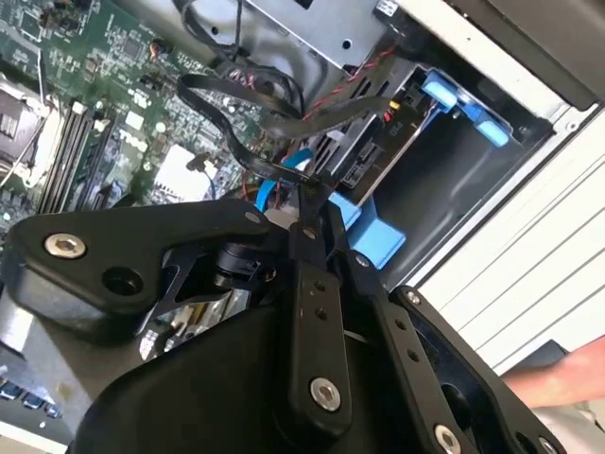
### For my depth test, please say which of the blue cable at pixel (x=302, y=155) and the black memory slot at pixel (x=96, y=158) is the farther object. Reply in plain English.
Of the blue cable at pixel (x=302, y=155) and the black memory slot at pixel (x=96, y=158), the camera is farther from the black memory slot.

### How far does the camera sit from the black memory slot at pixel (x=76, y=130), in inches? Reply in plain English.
The photo places the black memory slot at pixel (x=76, y=130) at a depth of 12.6 inches.

